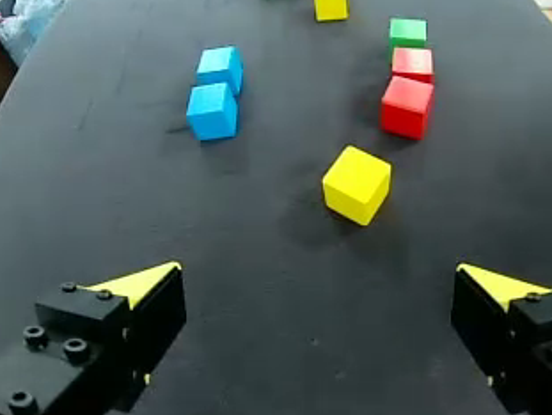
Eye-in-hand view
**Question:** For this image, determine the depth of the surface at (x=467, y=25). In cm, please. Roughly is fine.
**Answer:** 30 centimetres.

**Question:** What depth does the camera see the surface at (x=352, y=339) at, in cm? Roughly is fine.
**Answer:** 20 centimetres.

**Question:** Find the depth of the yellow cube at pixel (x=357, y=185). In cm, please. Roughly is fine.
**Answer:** 21 centimetres.

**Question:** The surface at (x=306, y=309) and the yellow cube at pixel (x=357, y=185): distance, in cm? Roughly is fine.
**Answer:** 8 centimetres.

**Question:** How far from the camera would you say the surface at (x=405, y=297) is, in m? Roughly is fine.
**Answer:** 0.20 metres.

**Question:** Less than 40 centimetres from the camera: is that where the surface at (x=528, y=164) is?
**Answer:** Yes.

